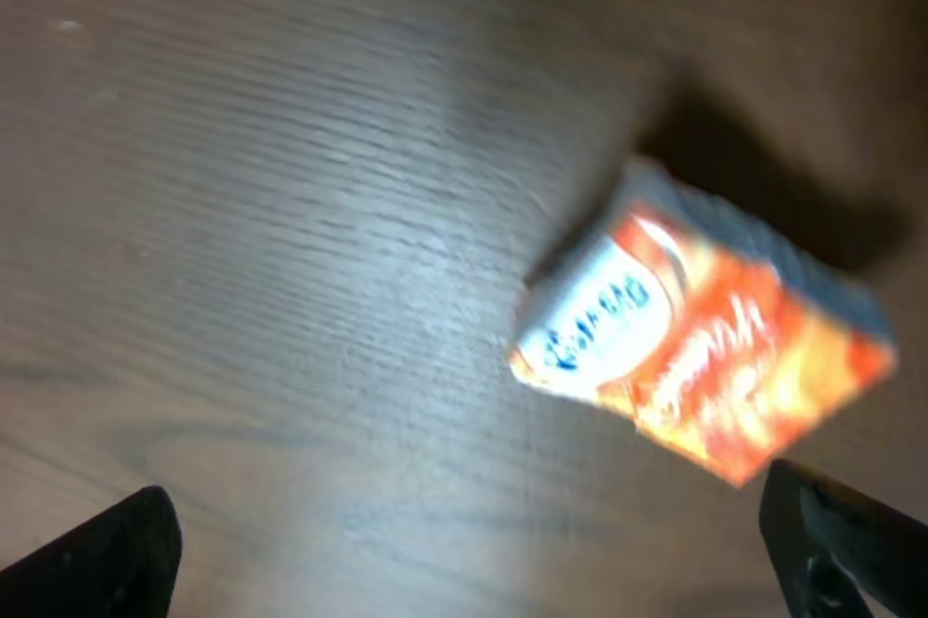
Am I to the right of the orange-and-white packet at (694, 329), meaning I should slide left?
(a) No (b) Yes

a

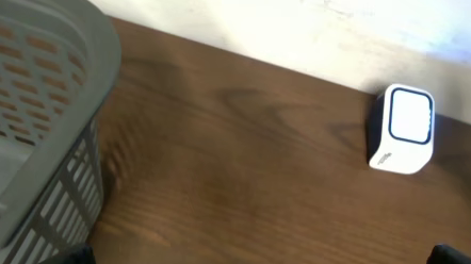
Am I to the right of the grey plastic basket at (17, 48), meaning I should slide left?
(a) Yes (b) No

a

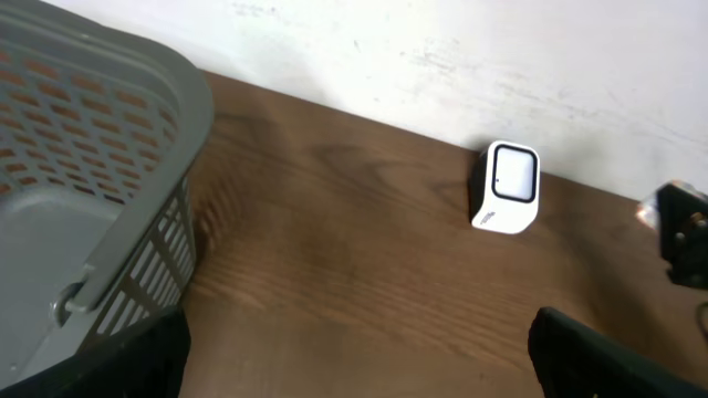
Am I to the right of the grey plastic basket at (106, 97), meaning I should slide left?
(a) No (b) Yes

b

